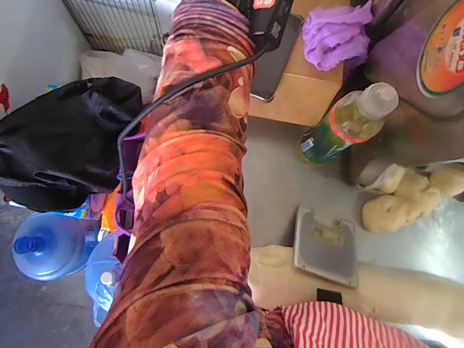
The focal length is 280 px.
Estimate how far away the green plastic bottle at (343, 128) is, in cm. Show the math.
Edges: (302, 154), (396, 91)
True size ≈ 18.1 cm
Apparent size = √((396 − 302)² + (154 − 91)²) = 113 px
Depth = focal length × true size / apparent size = 280 × 18.1 / 113 = 44.8 cm
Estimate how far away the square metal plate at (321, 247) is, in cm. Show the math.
Edges: (298, 207), (357, 287)
True size ≈ 16.7 cm
Apparent size = √((357 − 298)² + (287 − 207)²) = 99 px
Depth = focal length × true size / apparent size = 280 × 16.7 / 99 = 47.2 cm
